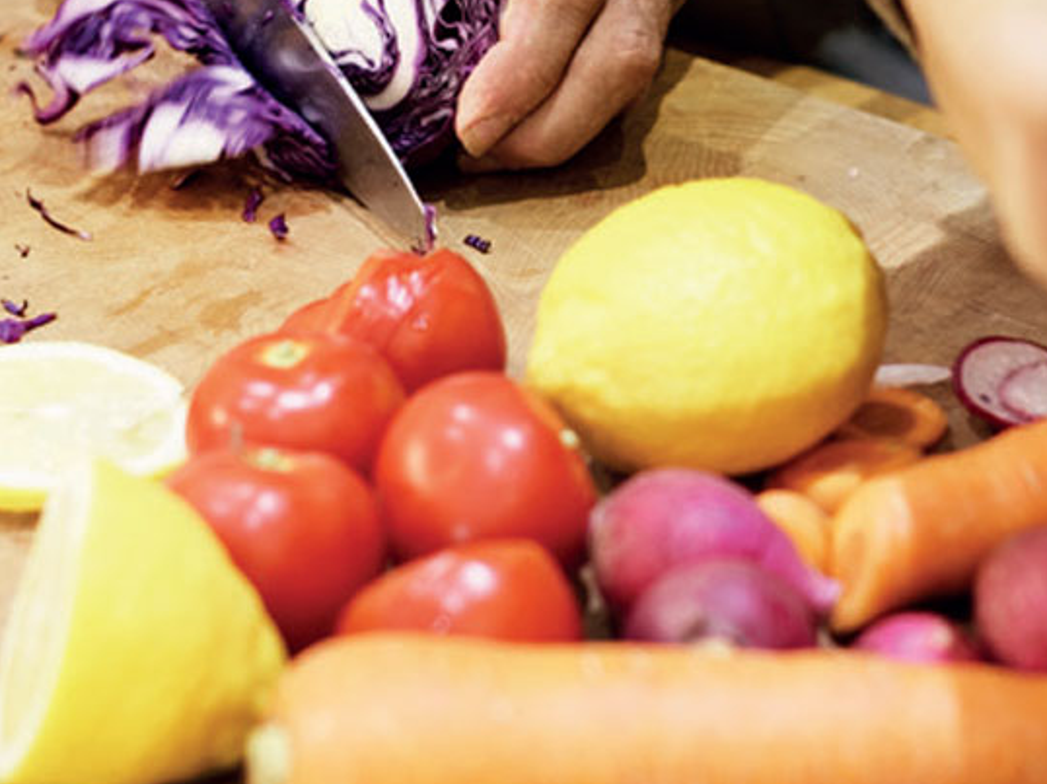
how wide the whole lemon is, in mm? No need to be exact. 66 mm
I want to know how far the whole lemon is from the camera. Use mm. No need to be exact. 791 mm
